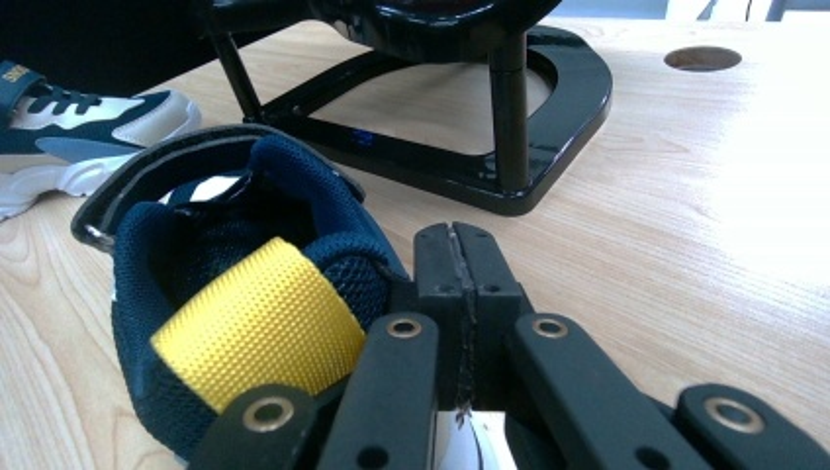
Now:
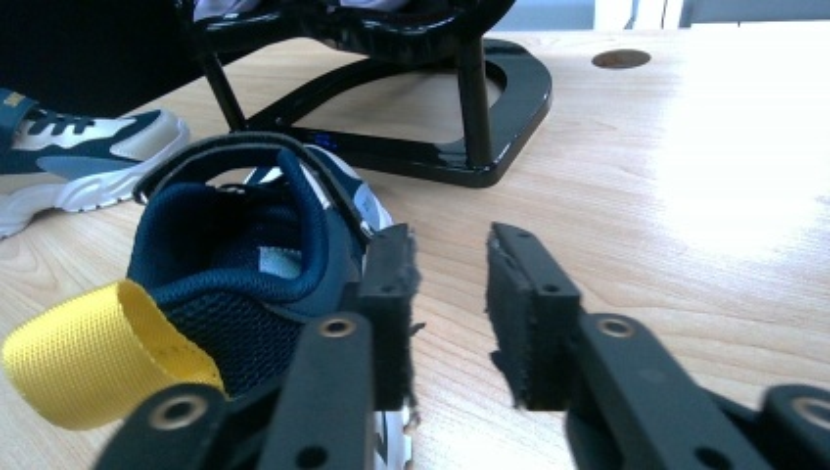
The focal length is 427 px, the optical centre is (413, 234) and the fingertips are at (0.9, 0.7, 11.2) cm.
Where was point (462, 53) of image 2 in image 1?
[498, 53]
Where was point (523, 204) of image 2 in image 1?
[560, 244]
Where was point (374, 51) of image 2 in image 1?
[390, 45]
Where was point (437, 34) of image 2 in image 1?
[465, 28]
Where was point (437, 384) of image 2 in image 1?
out of view
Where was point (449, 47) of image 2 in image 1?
[480, 45]
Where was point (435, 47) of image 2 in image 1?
[463, 44]
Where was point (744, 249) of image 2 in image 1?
out of view
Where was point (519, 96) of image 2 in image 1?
[570, 101]
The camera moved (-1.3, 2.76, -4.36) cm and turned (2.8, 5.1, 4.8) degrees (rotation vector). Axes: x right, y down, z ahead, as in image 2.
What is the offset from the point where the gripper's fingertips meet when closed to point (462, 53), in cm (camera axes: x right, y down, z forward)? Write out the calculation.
Same point in image 1: (498, 53)
Lens distortion: small
With the camera's turn undone = (498, 53) rotated by (-2.8, -5.1, -4.8) degrees = (444, 74)
Shift in y = 74 − 53 = 21 px
Pixels from centre = 74 − 234 = -160 px
Depth = (focal length × move down − pixels from centre × move ahead) / shift = (427 × 2.76 − (-160) × (-4.36)) / 21 = (1178.52 − 697.6) / 21 = 480.92 / 21 = 22.9 cm
Right of the camera = (x − centre x) × depth / focal length = (462 − 413) × 22.9 / 427 = 2.6 cm
Down from the camera = (y − centre y) × depth / focal length = (53 − 234) × 22.9 / 427 = -9.7 cm
From the fingertips = (right, down, depth) − fingertips = (2.6, -9.7, 22.9) − (0.9, 0.7, 11.2) = (1.7, -10.4, 11.7) cm
Is that point where the fingertips would close? no
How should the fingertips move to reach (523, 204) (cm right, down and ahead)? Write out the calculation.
Same point in image 1: (560, 244)
Lens distortion: small
With the camera's turn undone = (560, 244) rotated by (-2.8, -5.1, -4.8) degrees = (520, 254)
Shift in y = 254 − 204 = 50 px
Pixels from centre = 254 − 234 = 20 px
Depth = (focal length × move down − pixels from centre × move ahead) / shift = (427 × 2.76 − 20 × (-4.36)) / 50 = (1178.52 − (-87.2)) / 50 = 1265.72 / 50 = 25.3 cm
Right of the camera = (x − centre x) × depth / focal length = (523 − 413) × 25.3 / 427 = 6.5 cm
Down from the camera = (y − centre y) × depth / focal length = (204 − 234) × 25.3 / 427 = -1.8 cm
From the fingertips = (right, down, depth) − fingertips = (6.5, -1.8, 25.3) − (0.9, 0.7, 11.2) = (5.6, -2.5, 14.1) cm
Is that point where the fingertips would close? no
